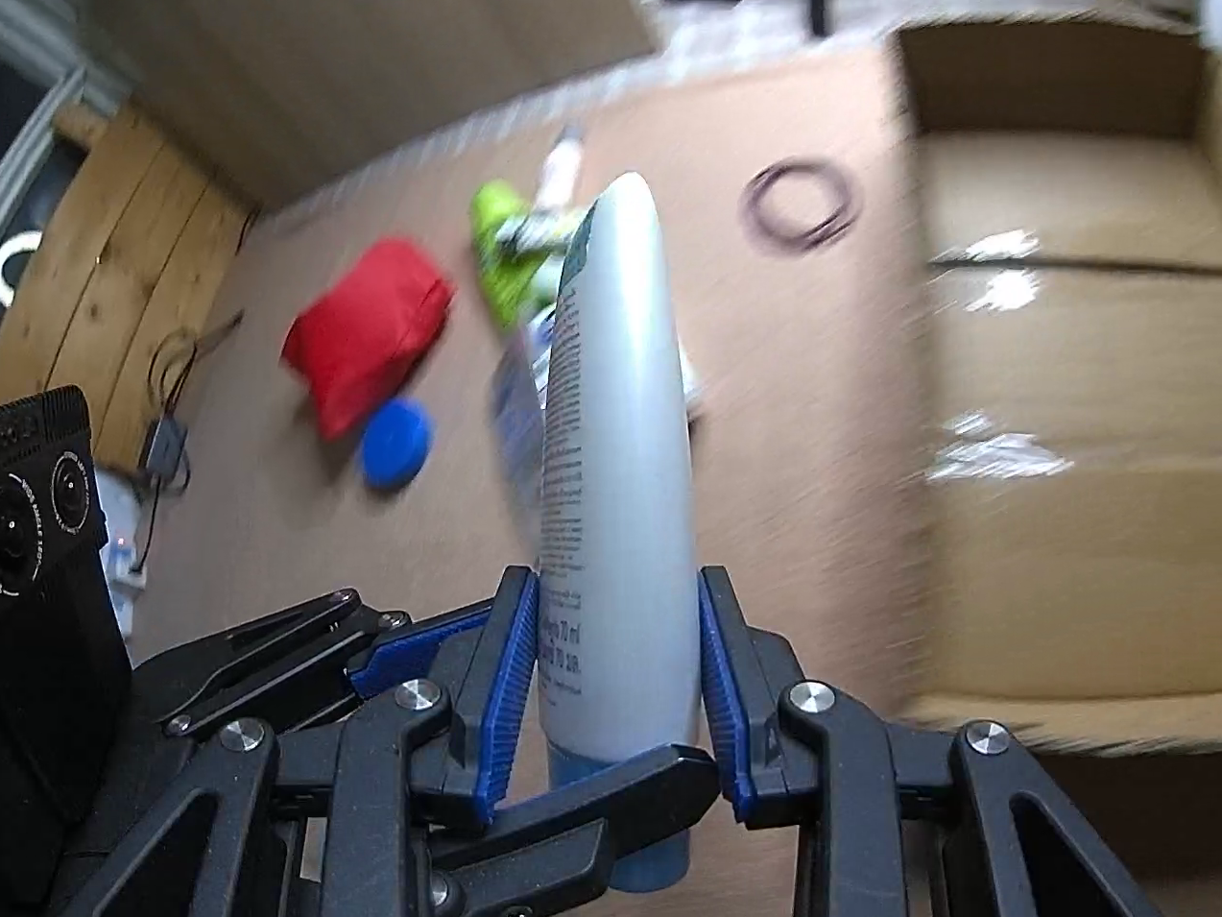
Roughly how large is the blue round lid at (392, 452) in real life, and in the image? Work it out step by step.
Actual size ~ 5.5 cm
Endpoints: (379, 491), (410, 399)
Size in pixels = sqrt((410 - 379)**2 + (491 - 399)**2) = 97 px
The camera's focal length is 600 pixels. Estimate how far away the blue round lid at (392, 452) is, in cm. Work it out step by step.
Distance = focal length * actual size / size in pixels = 600 * 5.5 / 97 = 34.0 cm
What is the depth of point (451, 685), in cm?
7.3
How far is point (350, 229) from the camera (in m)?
0.481
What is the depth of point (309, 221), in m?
0.550
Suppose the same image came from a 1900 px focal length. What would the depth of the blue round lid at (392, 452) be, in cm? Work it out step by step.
Distance = focal length * actual size / size in pixels = 1900 * 5.5 / 97 = 107.7 cm
